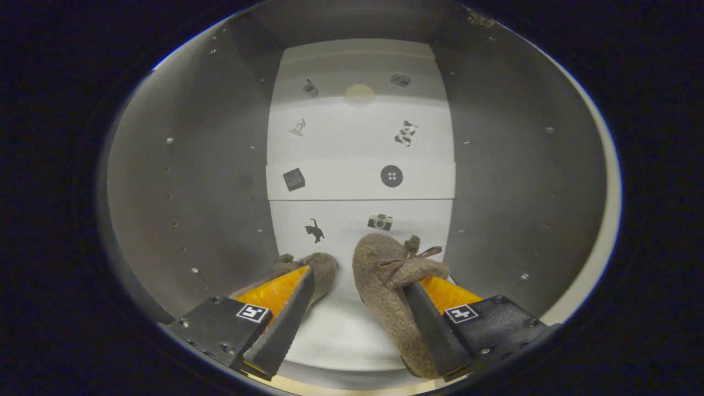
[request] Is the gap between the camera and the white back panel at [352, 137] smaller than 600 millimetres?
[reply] yep
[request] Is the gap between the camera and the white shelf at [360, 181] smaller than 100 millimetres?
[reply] nope
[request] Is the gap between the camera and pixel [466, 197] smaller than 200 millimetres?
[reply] nope
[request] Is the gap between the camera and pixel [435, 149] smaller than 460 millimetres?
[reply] yep
